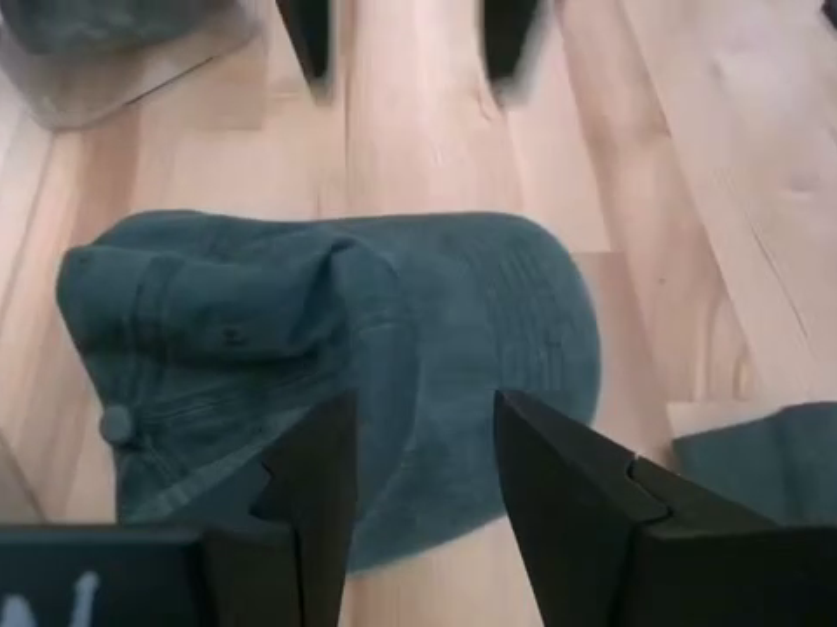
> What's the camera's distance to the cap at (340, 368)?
20.5 cm.
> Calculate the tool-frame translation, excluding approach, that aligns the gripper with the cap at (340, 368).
2.4 cm to the left, 3.1 cm down.
